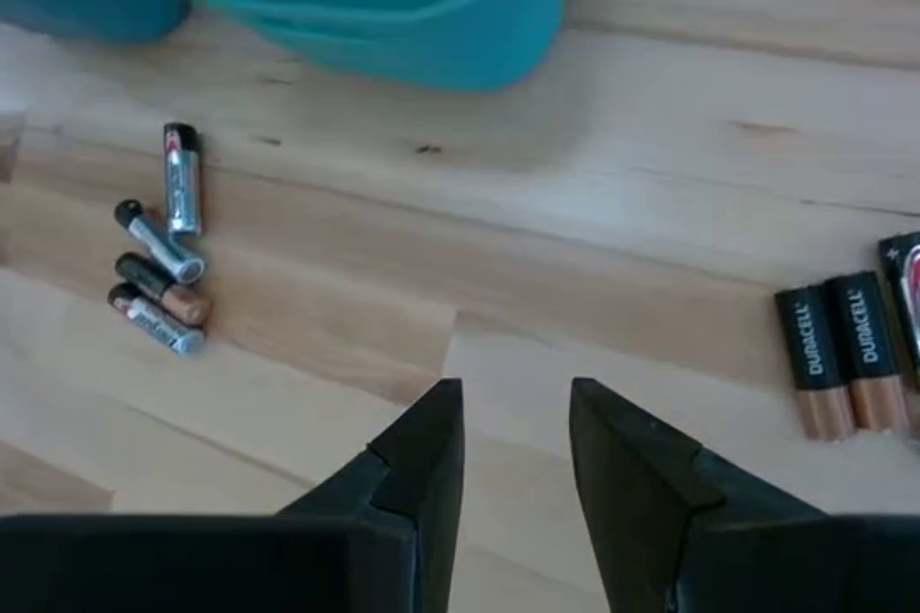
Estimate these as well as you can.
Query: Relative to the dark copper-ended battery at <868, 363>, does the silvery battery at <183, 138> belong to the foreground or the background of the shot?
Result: the background
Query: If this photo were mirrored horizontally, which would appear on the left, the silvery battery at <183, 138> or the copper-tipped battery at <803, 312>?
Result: the copper-tipped battery
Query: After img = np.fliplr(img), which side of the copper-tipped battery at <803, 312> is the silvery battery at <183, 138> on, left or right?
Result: right
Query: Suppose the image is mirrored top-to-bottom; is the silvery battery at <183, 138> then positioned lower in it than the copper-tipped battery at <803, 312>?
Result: yes
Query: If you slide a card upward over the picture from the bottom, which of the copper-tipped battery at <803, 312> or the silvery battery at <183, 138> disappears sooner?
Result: the copper-tipped battery
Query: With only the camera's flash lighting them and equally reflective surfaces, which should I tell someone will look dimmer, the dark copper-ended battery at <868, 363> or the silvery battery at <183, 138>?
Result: the silvery battery
